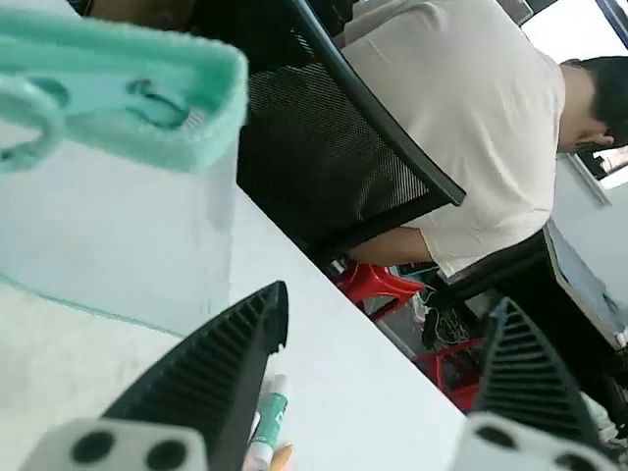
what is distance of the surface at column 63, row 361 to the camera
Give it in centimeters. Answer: 30.1
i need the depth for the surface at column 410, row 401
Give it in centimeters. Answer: 54.9
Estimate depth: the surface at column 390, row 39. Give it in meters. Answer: 0.657
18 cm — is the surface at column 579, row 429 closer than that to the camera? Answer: Yes
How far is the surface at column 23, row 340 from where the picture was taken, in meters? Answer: 0.290
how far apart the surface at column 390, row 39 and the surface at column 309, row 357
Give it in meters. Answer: 0.473
